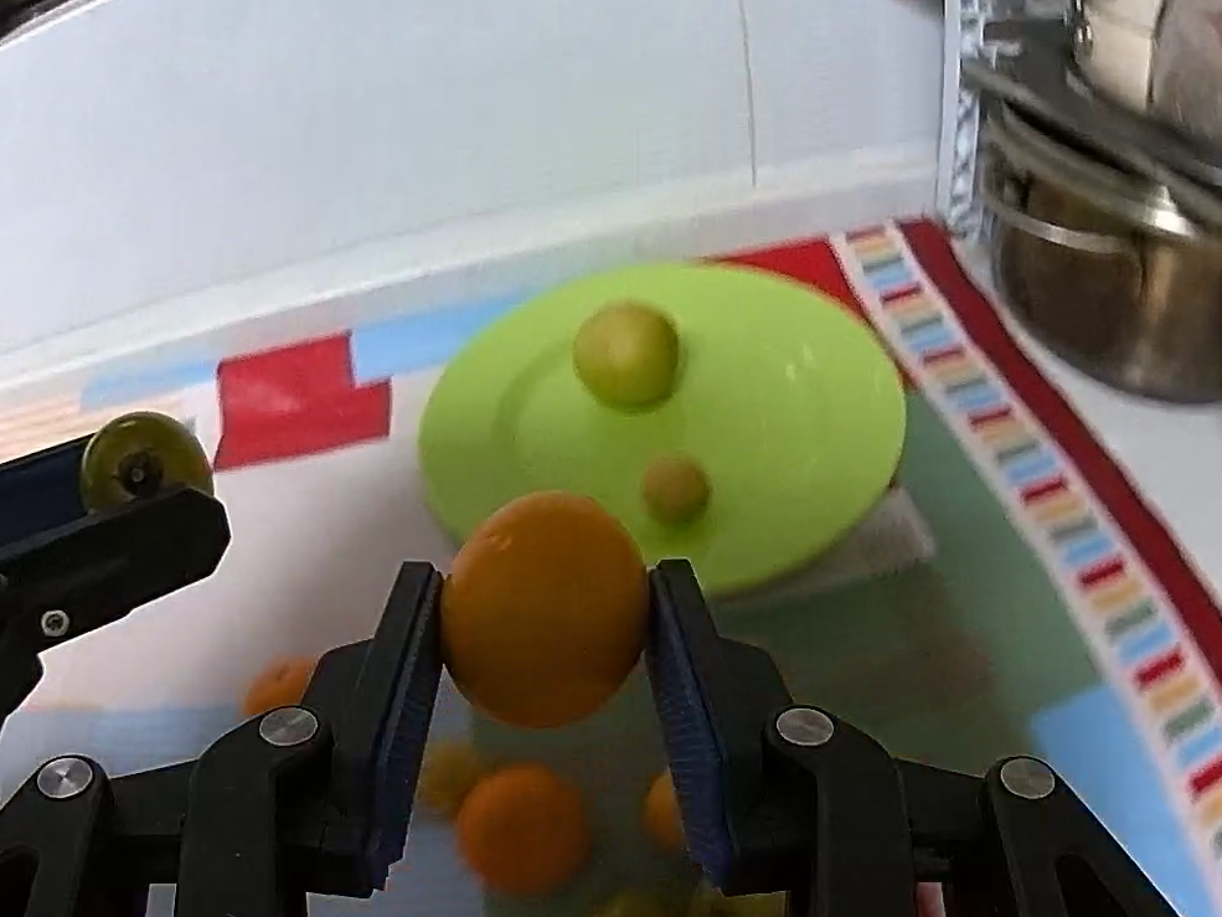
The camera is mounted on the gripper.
The physical width of the big orange at (548, 583) comes out to 1 in.
The physical width of the green round fruit at (625, 348) comes out to 2 in.
Of the pair the green plate at (790, 398) and the big orange at (548, 583), the one farther out is the green plate.
